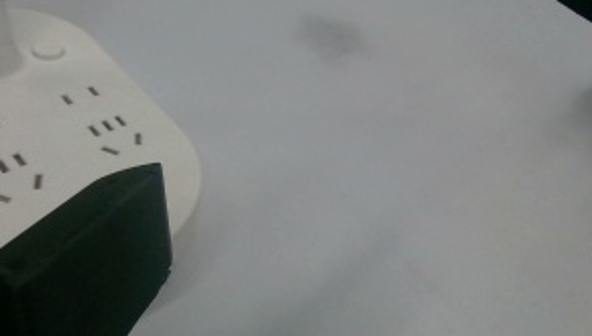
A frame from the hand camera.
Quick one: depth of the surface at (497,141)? 331 mm
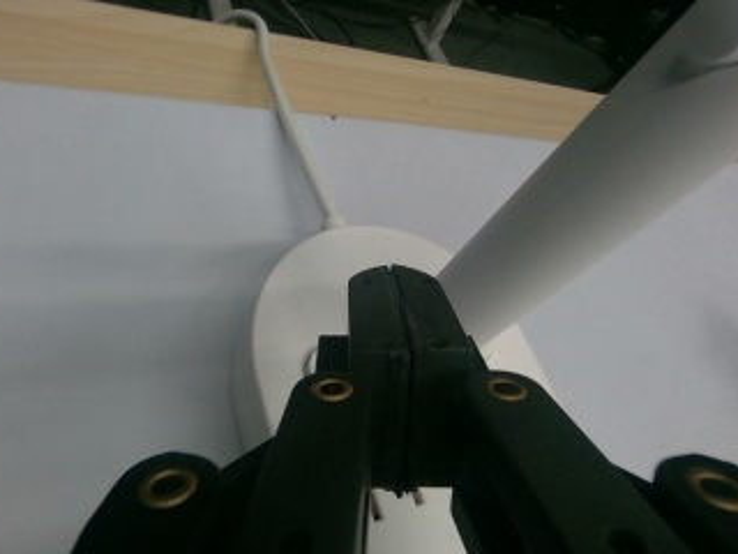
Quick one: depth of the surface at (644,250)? 306 mm
